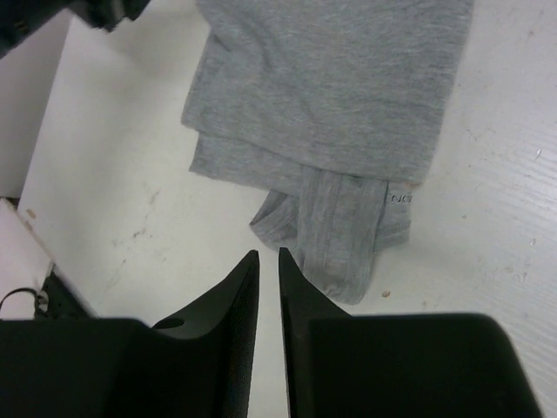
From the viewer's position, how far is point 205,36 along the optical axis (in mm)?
333

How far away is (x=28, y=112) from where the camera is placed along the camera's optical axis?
0.535 metres

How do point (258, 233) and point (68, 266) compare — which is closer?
point (258, 233)

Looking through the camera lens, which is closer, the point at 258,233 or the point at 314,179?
the point at 314,179

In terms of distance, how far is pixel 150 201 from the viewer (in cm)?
36.3

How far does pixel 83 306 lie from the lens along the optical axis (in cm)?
42.2

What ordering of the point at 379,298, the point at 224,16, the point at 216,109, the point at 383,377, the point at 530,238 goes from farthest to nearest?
the point at 216,109 → the point at 224,16 → the point at 379,298 → the point at 530,238 → the point at 383,377

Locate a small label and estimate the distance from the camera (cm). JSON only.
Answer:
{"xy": [402, 198], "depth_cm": 21.6}

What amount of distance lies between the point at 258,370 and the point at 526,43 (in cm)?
29.0

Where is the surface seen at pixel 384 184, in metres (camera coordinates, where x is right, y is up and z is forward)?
(0.066, 0.018, 0.217)

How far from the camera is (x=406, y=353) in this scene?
0.031 m

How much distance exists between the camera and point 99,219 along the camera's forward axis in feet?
1.353

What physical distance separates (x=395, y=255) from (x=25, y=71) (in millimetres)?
592

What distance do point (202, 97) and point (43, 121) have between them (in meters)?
0.339

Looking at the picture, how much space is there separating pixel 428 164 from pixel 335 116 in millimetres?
68

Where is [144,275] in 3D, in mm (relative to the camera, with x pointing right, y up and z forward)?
(-145, -68, 363)

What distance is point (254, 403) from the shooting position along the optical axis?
28.0cm

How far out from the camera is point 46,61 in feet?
1.720
